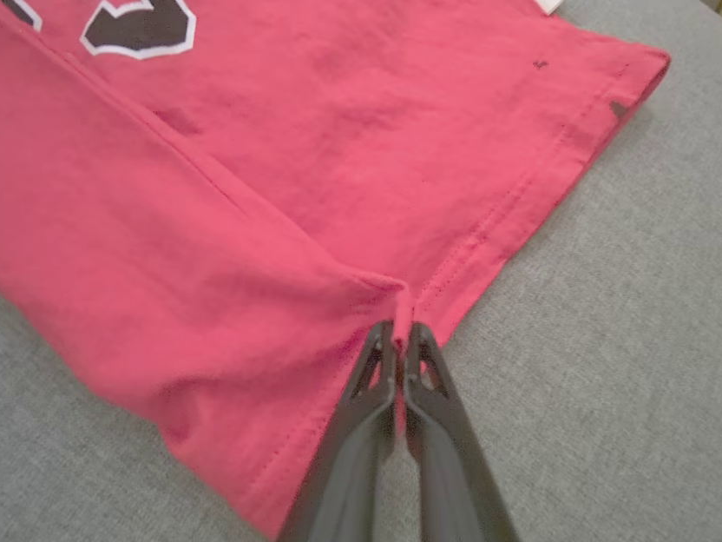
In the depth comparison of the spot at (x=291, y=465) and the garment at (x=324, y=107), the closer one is the spot at (x=291, y=465).
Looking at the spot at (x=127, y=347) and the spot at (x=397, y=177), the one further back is the spot at (x=397, y=177).
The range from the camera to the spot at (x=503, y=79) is 18.3 cm.
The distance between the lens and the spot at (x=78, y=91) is 15.4 cm.
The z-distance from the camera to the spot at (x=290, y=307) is 12.8 cm.
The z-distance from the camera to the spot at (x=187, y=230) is 13.5 cm.
